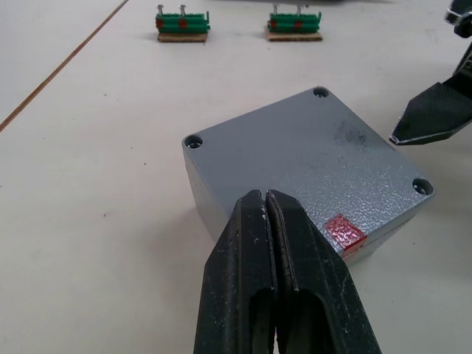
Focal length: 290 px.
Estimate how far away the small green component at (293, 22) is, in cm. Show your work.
Real size ≈ 4.7 cm
Edges: (267, 24), (319, 22)
Size in pixels = √((319 − 267)² + (24 − 22)²) = 52 px
Depth = focal length × real size ÷ size in pixels = 290 × 4.7 ÷ 52 = 26.2 cm
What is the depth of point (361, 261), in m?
0.143
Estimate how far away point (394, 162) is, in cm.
11.5
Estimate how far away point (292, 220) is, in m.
0.077
